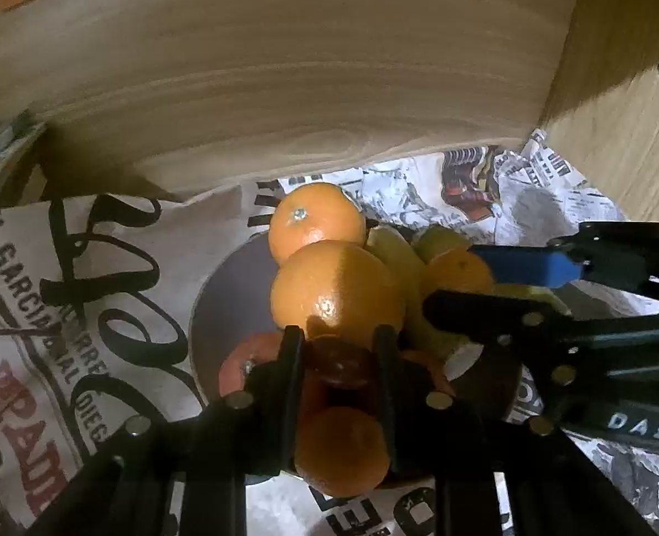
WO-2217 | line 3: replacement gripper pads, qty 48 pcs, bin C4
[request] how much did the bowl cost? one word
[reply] Unknown
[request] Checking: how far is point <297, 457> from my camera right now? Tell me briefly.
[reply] 11.1 cm, roughly.
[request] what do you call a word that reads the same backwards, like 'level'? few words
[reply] a palindrome
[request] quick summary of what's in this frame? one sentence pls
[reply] A black gripper reaches over a bowl of mixed fruit sitting on printed newspaper, with wood panels behind it.
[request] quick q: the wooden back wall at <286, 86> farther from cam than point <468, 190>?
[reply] no
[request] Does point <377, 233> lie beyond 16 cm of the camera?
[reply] yes
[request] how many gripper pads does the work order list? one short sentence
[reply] It lists 48 pcs of replacement gripper pads.
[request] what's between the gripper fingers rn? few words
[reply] a dark red, shiny round fruit
